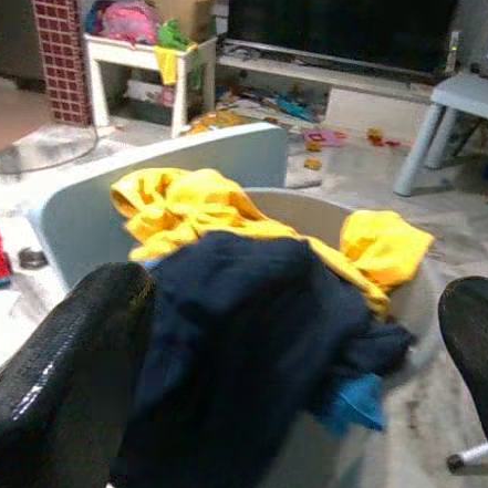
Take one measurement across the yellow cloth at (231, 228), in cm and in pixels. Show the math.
Physical size ≈ 33.7 cm
Opposite edges: (112, 201), (415, 271)
Size in the image = √((415 - 112)² + (271 - 201)²) = 311 px
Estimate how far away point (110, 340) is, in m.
0.074
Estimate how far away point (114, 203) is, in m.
0.469
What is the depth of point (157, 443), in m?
0.278
